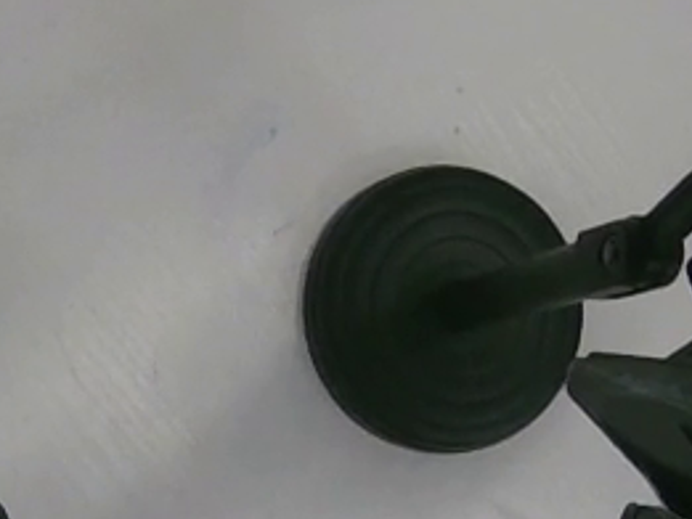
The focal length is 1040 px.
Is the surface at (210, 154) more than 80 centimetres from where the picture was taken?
No
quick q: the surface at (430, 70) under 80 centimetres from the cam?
Yes
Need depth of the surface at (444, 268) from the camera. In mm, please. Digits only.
409
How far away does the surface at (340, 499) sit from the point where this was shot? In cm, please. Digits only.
39.3
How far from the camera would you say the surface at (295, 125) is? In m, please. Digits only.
0.413
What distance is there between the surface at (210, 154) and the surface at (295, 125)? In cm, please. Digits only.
3.6
